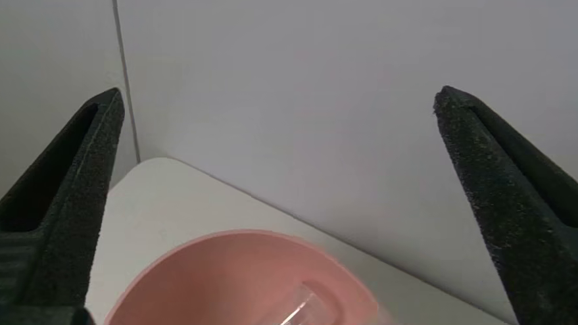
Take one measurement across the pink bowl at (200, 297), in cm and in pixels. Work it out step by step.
True size: about 12.5 cm
Edge pixels: (127, 287), (362, 284)
Size in the image = sqrt((362 - 127)^2 + (287 - 284)^2) = 235 px
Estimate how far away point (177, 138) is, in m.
0.36
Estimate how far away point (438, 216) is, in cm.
27.2
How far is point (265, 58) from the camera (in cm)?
26.3
